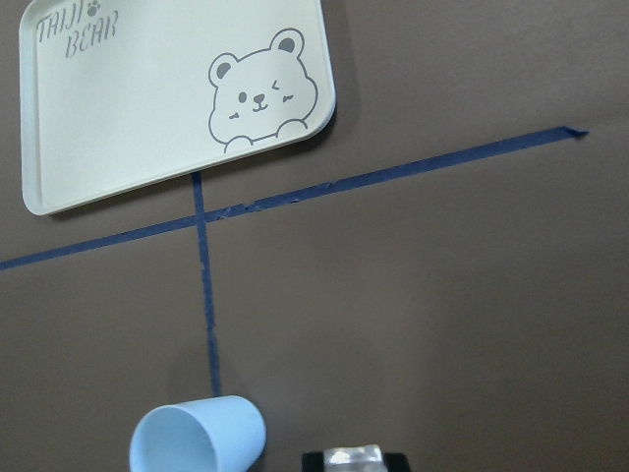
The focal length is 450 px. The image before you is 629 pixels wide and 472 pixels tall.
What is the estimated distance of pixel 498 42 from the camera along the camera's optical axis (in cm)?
33.6

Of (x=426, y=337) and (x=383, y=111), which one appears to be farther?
(x=383, y=111)

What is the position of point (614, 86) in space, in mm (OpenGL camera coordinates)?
(200, 100, -303)

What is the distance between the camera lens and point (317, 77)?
0.389 meters

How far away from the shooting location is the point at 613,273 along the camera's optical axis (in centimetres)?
29.3

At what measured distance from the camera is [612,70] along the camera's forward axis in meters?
0.305

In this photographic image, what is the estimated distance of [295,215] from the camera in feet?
1.268

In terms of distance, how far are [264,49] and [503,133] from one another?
0.223 m

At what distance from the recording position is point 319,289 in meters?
0.371

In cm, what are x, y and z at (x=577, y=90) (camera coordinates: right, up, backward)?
(18.0, 9.9, -31.2)

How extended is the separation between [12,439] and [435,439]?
45.6 centimetres

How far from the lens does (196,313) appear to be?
0.415 meters

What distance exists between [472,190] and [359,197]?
3.39 inches

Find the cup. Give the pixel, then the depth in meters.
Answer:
(196, 437), 0.374 meters

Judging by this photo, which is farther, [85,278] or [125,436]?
[85,278]

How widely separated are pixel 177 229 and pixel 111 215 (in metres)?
0.087

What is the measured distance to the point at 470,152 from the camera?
0.336 metres

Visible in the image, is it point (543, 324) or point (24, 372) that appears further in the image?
point (24, 372)
